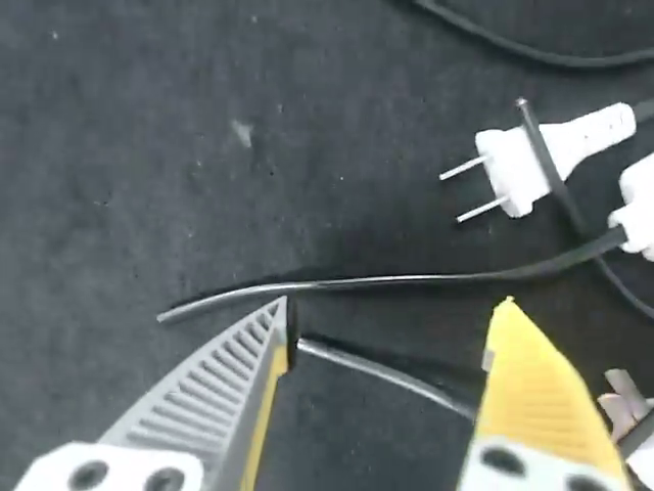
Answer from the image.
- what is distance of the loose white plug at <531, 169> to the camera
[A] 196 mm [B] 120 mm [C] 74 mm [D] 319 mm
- B
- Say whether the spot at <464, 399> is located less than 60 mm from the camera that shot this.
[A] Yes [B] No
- B
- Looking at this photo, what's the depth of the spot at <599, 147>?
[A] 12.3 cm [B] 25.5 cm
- A
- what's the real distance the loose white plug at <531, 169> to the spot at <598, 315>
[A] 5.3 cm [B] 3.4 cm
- A
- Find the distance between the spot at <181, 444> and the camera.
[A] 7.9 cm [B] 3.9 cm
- A
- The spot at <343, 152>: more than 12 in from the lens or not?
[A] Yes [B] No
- B
